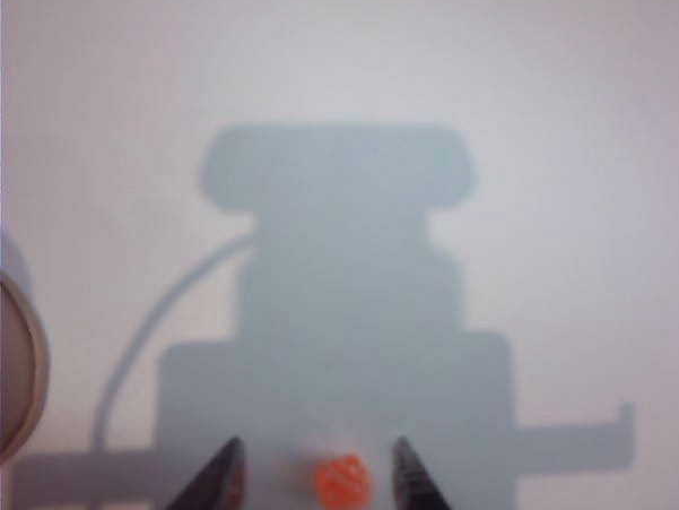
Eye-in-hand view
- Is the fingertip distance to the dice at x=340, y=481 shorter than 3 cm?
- no
